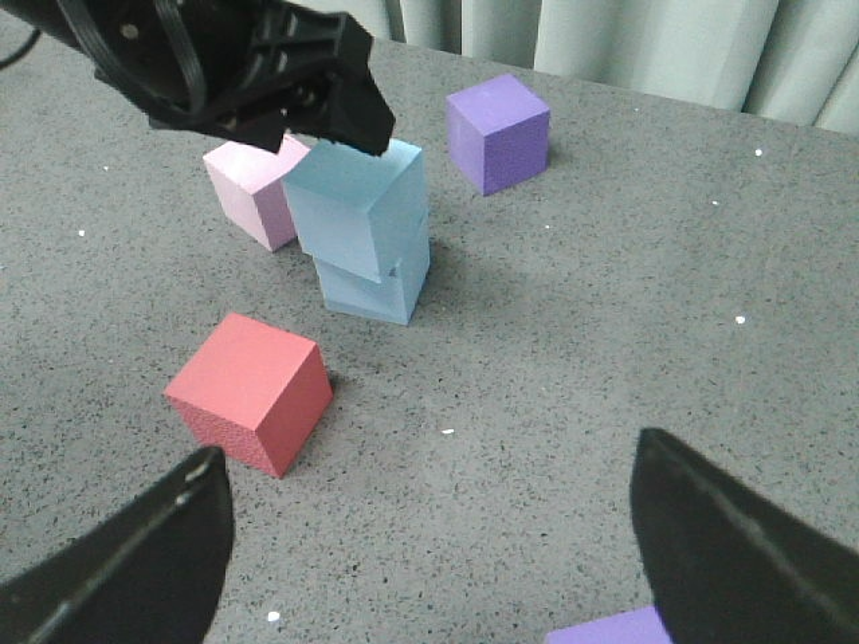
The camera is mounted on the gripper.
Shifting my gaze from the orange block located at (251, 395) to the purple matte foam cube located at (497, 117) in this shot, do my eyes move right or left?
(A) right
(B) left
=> (A) right
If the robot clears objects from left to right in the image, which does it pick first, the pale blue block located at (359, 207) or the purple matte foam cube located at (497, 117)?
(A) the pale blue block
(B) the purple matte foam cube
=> (A) the pale blue block
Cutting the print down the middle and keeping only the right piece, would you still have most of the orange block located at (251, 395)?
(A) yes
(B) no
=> (B) no
